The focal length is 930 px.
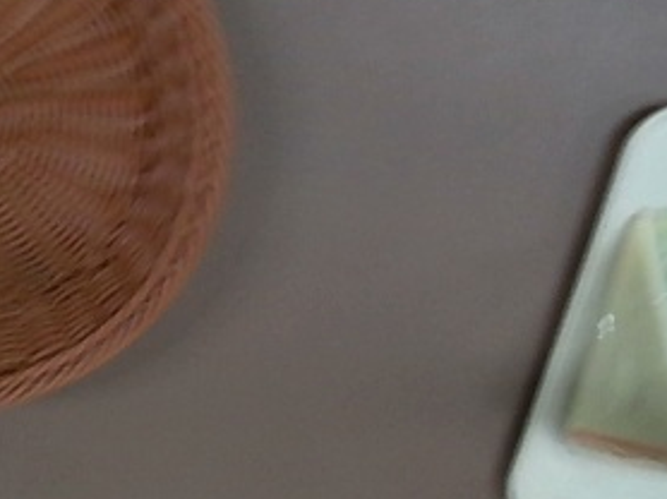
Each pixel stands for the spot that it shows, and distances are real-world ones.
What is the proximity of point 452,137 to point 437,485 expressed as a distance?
209mm

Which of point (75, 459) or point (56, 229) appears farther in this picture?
point (75, 459)

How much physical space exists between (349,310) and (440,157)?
0.101 meters

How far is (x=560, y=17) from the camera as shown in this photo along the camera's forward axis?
1.690 feet

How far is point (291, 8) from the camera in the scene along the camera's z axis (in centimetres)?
48.9

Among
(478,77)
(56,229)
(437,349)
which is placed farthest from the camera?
(437,349)

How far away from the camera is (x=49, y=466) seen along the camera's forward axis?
1.757 feet

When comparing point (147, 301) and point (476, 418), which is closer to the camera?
point (147, 301)

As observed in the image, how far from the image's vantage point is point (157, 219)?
1.545 ft

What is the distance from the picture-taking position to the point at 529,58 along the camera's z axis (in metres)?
0.518

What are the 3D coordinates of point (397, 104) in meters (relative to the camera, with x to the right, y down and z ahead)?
(0.034, -0.080, 0.513)

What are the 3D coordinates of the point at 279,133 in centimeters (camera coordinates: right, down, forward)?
(-3.0, -6.4, 50.6)

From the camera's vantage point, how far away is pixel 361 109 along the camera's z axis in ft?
1.673

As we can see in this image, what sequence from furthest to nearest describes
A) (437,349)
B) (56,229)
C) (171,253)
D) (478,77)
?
(437,349)
(478,77)
(56,229)
(171,253)

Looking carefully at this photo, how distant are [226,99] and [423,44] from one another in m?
0.125

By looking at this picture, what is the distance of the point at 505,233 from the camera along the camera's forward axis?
54.3cm

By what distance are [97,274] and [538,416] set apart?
27.1 cm

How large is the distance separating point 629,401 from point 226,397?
0.237 metres

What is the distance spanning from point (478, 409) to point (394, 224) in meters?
0.124

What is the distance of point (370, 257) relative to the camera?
534mm

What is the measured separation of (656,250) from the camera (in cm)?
55.7

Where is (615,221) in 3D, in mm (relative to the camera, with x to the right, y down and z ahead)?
(157, -17, 550)
